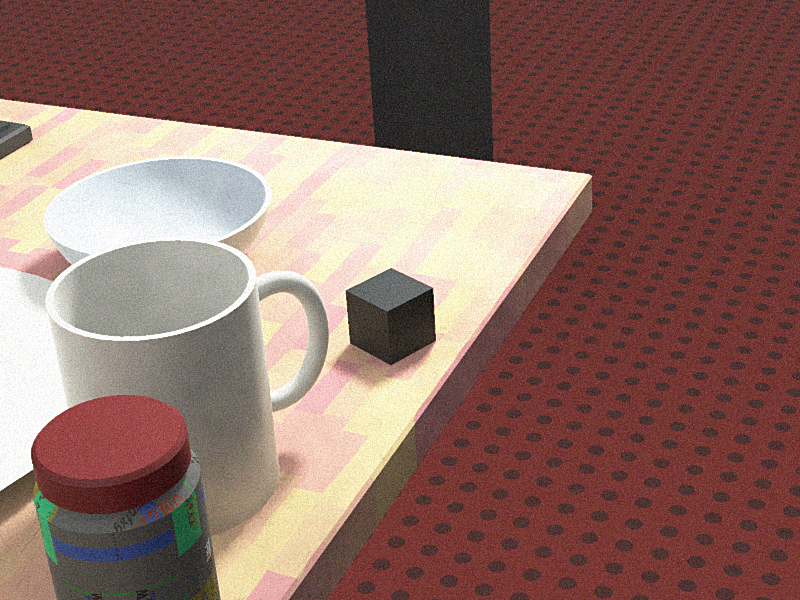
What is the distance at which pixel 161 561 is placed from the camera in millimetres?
499

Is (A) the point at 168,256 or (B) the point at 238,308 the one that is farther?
(A) the point at 168,256

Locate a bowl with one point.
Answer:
(159,205)

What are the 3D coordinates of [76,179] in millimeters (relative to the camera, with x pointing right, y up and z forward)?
(-218, 81, 950)

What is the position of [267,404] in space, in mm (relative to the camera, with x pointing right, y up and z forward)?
(-58, -46, 622)

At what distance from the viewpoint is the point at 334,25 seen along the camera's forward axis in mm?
3718

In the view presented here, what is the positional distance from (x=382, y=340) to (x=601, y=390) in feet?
4.880

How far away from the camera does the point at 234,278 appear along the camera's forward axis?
63.0 centimetres

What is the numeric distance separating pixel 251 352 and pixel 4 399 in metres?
0.181

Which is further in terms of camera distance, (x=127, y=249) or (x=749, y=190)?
(x=749, y=190)

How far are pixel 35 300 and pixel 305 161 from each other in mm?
241

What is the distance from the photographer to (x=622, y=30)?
140.25 inches

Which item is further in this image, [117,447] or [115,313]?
[115,313]

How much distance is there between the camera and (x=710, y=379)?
2.182m

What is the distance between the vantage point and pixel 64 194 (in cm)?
83.2

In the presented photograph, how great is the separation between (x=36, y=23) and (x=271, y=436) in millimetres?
3472

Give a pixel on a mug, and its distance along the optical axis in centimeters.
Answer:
(189, 359), 57.1 centimeters

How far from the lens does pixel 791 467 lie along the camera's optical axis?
6.496 feet

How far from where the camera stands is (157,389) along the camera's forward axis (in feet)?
1.882
